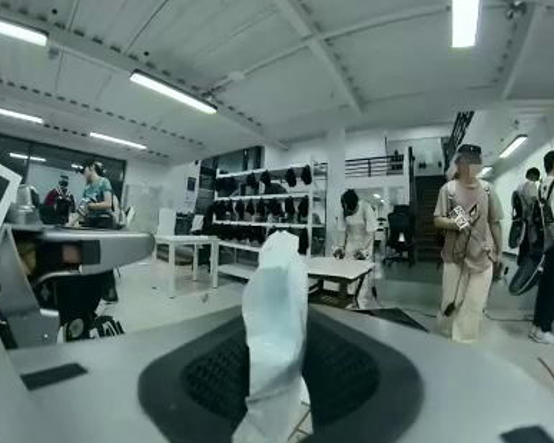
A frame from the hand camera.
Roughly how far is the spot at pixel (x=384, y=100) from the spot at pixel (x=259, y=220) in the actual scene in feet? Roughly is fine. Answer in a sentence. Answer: The straight-line distance between the spot at pixel (x=384, y=100) and the spot at pixel (x=259, y=220) is 8 ft.
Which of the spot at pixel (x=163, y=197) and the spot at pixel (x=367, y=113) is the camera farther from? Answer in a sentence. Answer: Of the pair the spot at pixel (x=163, y=197) and the spot at pixel (x=367, y=113), the one farther out is the spot at pixel (x=163, y=197).
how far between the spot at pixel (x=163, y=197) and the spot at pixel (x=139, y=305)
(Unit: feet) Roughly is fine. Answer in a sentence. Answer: The straight-line distance between the spot at pixel (x=163, y=197) and the spot at pixel (x=139, y=305) is 14 ft.
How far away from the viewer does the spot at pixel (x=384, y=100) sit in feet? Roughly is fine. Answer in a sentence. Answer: The camera's distance to the spot at pixel (x=384, y=100) comes out to 8 ft.
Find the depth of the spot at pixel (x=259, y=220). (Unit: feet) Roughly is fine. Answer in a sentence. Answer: The picture puts the spot at pixel (x=259, y=220) at a depth of 11 ft.
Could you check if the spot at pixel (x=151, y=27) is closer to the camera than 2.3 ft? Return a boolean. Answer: False
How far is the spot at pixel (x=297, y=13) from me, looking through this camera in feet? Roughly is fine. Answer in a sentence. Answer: The spot at pixel (x=297, y=13) is at a depth of 4 ft.
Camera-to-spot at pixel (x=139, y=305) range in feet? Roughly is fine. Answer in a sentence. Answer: From the viewpoint of this photo, the spot at pixel (x=139, y=305) is 7 ft away.
